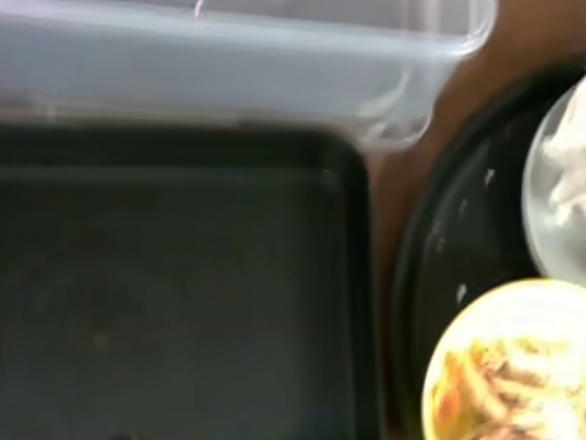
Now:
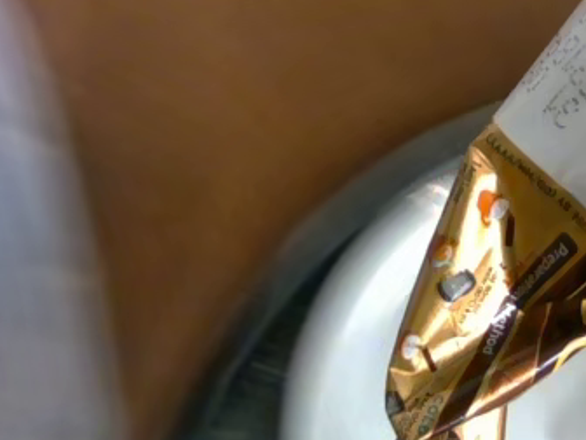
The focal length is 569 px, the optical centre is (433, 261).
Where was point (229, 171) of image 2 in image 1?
[517, 42]
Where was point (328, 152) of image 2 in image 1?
[565, 52]
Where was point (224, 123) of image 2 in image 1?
[520, 19]
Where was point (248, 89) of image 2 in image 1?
[535, 10]
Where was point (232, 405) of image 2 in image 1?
[494, 142]
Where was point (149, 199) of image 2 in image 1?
hidden
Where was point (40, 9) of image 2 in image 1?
out of view
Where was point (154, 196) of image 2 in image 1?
hidden
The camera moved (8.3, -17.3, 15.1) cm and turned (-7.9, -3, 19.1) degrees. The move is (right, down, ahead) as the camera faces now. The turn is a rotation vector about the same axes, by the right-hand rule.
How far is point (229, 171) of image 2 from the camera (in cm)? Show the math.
In image 1: (517, 42)
Lens distortion: small
With the camera's turn undone = (517, 42) rotated by (7.9, 3, -19.1) degrees = (458, -76)
Disparity in y = -76 − 171 = -247 px
Pixels from centre = -76 − 261 = -337 px
Depth = (focal length × move down − pixels from centre × move ahead) ÷ disparity = (569 × (-17.3) − (-337) × 15.1) ÷ (-247) = (-9843.7 − (-5088.7)) ÷ (-247) = -4755 ÷ (-247) = 19.3 cm
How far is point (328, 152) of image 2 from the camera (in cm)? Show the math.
In image 1: (565, 52)
Lens distortion: small
With the camera's turn undone = (565, 52) rotated by (7.9, 3, -19.1) degrees = (511, -84)
Disparity in y = -84 − 152 = -236 px
Pixels from centre = -84 − 261 = -345 px
Depth = (focal length × move down − pixels from centre × move ahead) ÷ disparity = (569 × (-17.3) − (-345) × 15.1) ÷ (-236) = (-9843.7 − (-5209.5)) ÷ (-236) = -4634.2 ÷ (-236) = 19.6 cm
